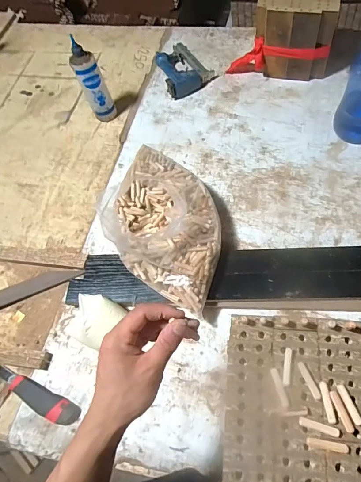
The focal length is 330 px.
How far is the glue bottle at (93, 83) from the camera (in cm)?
85.5
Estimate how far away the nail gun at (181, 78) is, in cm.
98.2
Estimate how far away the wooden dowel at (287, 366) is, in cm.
36.4
